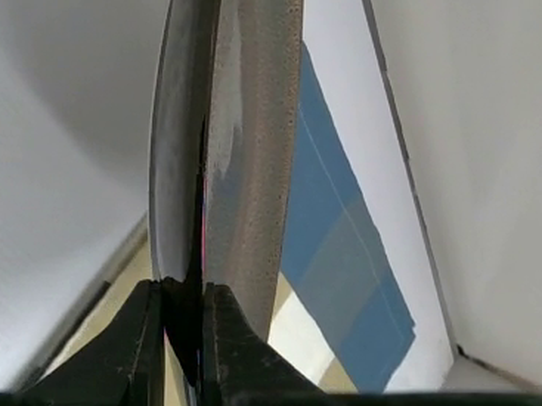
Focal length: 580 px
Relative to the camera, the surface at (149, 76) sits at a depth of 31.3 centimeters.
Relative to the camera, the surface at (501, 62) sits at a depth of 46.6 centimeters.
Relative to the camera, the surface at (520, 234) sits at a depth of 62.3 centimeters.
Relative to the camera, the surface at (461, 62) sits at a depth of 48.7 centimeters.
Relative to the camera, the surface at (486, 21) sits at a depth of 44.2 centimeters.
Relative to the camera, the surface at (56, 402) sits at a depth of 7.0 centimeters.
